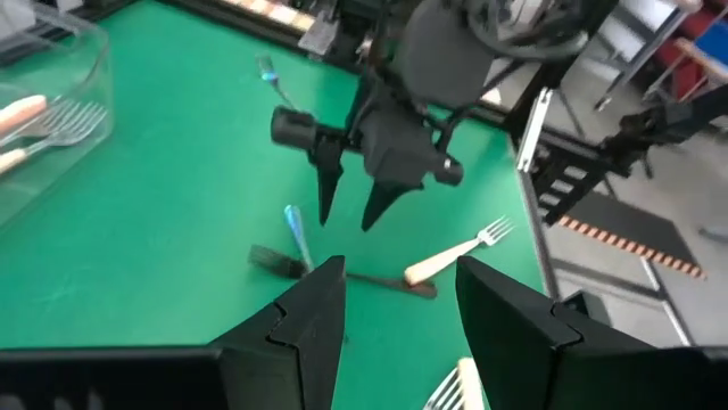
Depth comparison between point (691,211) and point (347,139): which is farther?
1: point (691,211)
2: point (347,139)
1
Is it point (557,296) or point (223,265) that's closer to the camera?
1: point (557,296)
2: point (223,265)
2
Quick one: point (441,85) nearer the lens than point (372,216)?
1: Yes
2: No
1
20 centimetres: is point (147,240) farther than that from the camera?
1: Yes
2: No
1
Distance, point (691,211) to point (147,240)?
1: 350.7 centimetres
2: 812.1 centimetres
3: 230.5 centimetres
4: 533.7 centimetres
1
